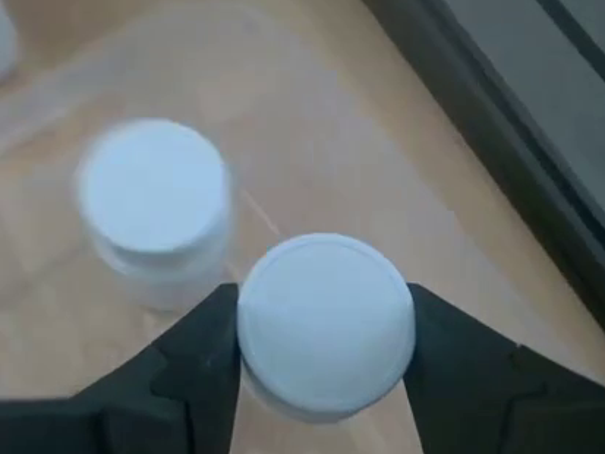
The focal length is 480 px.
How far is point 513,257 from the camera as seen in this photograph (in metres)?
0.220

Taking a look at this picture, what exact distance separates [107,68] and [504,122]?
0.176m

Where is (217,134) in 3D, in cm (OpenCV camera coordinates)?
(-3.7, -4.0, 20.5)

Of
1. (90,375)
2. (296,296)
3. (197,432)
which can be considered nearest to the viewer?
(197,432)

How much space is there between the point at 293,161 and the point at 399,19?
0.290 ft

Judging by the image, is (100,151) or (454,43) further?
(454,43)

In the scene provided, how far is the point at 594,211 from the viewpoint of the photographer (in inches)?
8.56

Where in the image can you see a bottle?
[324,324]

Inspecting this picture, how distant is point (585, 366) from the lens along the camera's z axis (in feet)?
0.688

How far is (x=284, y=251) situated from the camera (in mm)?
99

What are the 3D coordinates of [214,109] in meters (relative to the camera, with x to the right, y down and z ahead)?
(-0.039, -0.052, 0.208)

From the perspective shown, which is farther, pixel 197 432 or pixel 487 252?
pixel 487 252

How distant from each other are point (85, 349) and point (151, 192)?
0.087m

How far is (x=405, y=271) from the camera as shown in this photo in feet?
0.677

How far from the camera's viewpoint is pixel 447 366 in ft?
0.260

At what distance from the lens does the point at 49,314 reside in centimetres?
16.7

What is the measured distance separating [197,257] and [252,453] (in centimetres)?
9.0

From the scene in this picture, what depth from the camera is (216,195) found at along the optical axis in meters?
0.117
